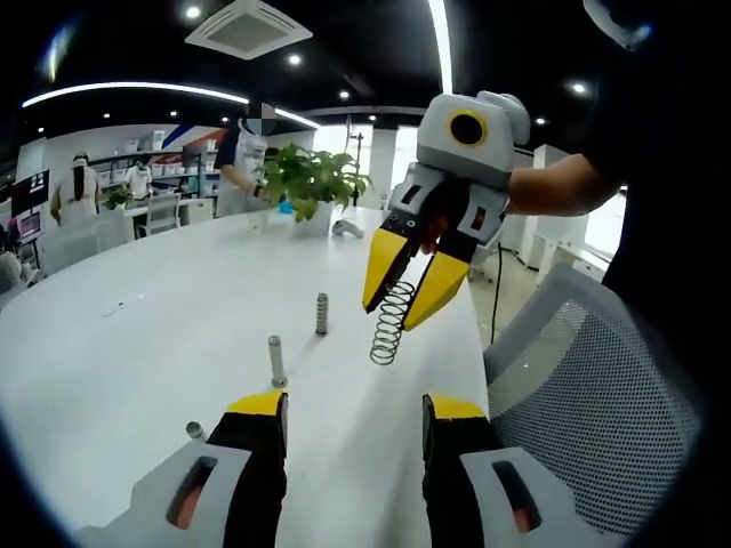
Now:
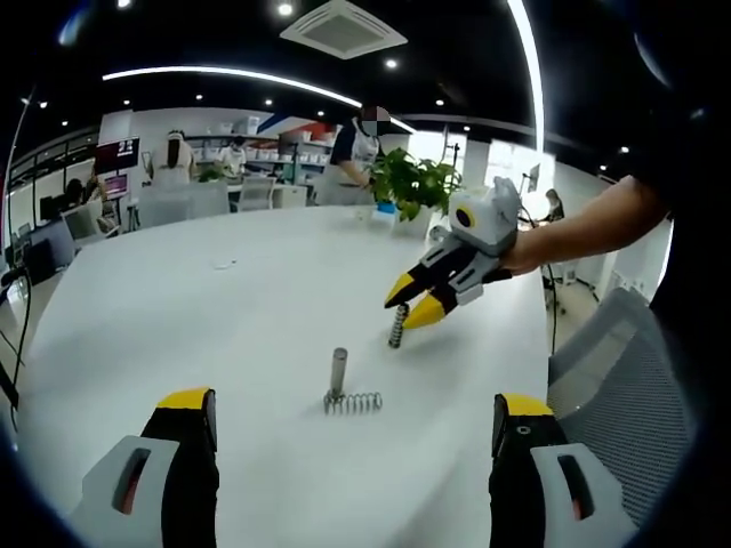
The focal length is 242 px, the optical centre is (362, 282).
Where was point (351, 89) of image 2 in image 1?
[255, 91]
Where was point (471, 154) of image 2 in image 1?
[377, 143]
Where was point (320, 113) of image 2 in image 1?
[224, 119]
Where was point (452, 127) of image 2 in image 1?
[358, 117]
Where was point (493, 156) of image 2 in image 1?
[401, 142]
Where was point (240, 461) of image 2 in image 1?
out of view
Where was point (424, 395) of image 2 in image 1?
[325, 445]
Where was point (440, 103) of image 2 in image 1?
[345, 95]
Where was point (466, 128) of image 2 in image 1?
[372, 117]
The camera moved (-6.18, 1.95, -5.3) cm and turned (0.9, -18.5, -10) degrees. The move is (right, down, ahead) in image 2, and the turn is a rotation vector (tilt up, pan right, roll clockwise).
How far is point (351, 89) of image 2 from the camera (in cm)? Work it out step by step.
Match in image 1: (255, 91)
Lens distortion: too large to triangulate
Estimated depth ≈ 385.5 cm
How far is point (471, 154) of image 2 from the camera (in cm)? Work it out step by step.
Match in image 1: (377, 143)
Lens distortion: too large to triangulate
Estimated depth ≈ 450.6 cm
